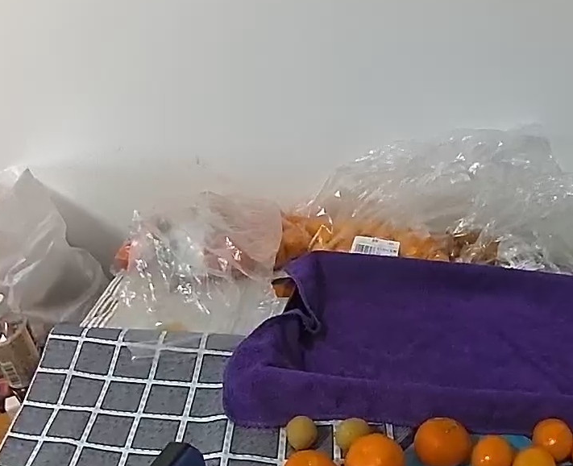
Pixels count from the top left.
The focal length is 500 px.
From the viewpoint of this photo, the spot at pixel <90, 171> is 71.6 cm away.
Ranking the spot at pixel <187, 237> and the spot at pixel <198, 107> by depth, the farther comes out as the spot at pixel <198, 107>.
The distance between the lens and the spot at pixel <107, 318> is 53.2 cm.
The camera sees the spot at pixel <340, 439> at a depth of 33.8 cm.
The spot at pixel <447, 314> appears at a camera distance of 49.1 cm.
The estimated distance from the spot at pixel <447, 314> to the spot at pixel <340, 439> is 21.2 cm.
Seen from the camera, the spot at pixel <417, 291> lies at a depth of 52.3 cm.
